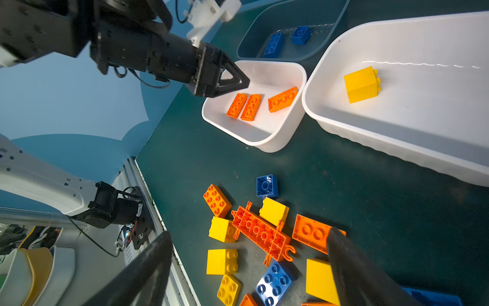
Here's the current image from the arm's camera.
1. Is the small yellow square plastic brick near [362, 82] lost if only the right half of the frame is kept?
no
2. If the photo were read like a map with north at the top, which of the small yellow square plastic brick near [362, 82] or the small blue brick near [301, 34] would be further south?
the small yellow square plastic brick
